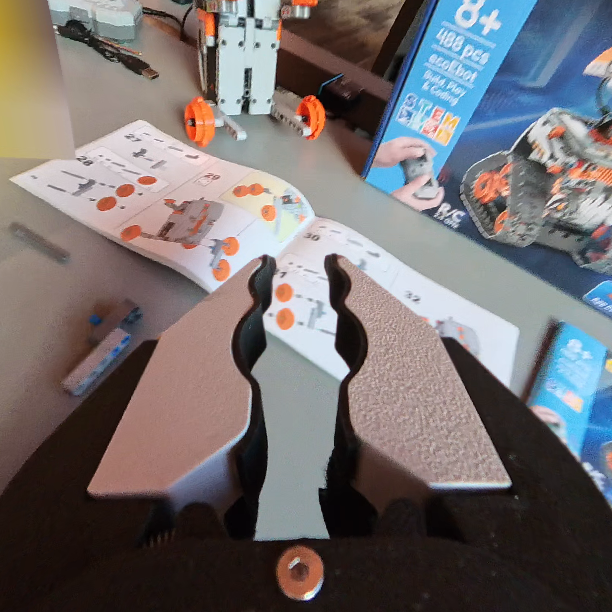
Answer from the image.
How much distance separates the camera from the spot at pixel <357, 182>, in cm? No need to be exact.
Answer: 38 cm
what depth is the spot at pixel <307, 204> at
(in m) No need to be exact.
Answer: 0.33 m
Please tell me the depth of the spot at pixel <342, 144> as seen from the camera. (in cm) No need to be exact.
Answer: 42 cm
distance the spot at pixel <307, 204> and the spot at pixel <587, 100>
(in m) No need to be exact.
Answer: 0.20 m
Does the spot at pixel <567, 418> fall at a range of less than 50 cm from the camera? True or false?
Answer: true
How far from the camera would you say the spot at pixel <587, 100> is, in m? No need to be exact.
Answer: 0.26 m
